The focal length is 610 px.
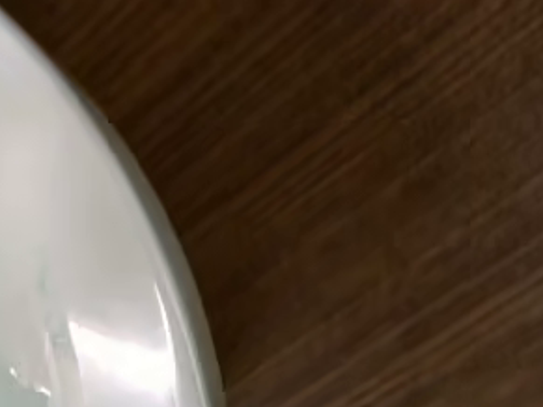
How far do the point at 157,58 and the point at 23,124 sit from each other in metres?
0.032

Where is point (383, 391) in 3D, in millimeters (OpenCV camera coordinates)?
(24, 40, 131)

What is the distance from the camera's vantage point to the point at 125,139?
0.133 m

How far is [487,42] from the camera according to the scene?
0.398 feet

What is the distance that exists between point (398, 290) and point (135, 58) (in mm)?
75

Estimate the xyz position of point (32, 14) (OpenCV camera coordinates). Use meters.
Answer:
(-0.054, -0.043, 0.134)

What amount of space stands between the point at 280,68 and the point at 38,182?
55 mm

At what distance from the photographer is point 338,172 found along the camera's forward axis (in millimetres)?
127

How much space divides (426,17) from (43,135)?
0.260 feet

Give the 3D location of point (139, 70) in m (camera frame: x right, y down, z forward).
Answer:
(-0.029, -0.029, 0.131)

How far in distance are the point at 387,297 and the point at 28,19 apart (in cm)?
10.0

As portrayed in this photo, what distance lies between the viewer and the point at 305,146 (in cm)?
12.8

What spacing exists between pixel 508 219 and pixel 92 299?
0.085 meters

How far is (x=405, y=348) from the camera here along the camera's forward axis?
129 millimetres

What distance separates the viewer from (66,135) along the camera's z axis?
0.117 m

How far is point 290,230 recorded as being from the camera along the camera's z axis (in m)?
0.130

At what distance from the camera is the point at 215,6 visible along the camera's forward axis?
0.421ft

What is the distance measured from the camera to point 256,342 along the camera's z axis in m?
0.133
